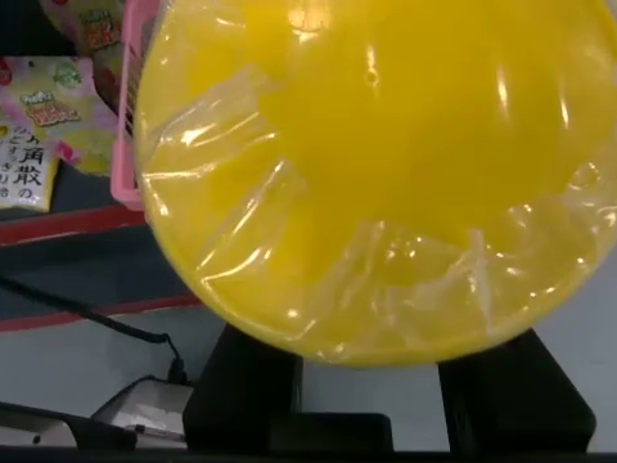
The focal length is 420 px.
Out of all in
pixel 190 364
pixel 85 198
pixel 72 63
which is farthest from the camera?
pixel 190 364

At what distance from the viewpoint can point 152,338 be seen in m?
1.104

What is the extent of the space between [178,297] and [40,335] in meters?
0.416

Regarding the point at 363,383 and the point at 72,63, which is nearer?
the point at 72,63

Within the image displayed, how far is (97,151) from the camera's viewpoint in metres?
0.663

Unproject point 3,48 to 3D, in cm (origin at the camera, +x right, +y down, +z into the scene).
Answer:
(-51.6, -31.1, 74.1)

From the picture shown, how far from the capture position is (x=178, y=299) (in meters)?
1.059

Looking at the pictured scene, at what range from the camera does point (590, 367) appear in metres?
0.974

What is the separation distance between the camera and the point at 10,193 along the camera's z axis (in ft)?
2.311

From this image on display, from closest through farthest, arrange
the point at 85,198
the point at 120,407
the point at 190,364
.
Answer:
the point at 85,198
the point at 120,407
the point at 190,364

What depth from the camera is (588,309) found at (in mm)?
1034

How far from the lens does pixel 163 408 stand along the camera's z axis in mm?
870

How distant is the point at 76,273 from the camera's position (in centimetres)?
109.6

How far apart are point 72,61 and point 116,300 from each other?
659 millimetres

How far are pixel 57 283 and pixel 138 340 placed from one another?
0.245 m

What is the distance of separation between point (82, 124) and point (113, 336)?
0.690m

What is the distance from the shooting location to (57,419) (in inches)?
16.28

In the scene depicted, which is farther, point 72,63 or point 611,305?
point 611,305

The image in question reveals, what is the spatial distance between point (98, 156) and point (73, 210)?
105 millimetres

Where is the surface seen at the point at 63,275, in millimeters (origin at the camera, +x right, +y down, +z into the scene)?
(-618, 113, 1097)

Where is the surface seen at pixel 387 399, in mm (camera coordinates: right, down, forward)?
(192, 409, 1017)

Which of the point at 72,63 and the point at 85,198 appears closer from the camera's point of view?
the point at 72,63

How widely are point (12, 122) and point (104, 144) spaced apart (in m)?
0.225
